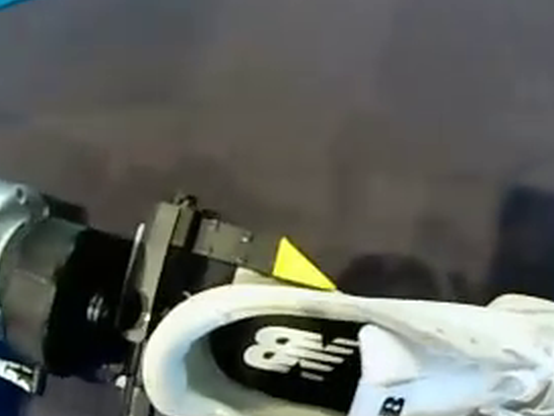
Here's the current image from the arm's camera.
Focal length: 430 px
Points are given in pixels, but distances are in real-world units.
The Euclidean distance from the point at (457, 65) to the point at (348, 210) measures 13 cm.
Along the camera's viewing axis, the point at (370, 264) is 26 cm out.
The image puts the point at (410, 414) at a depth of 15 cm.
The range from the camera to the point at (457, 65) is 28 cm.
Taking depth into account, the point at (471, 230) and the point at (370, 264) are 7 cm apart.
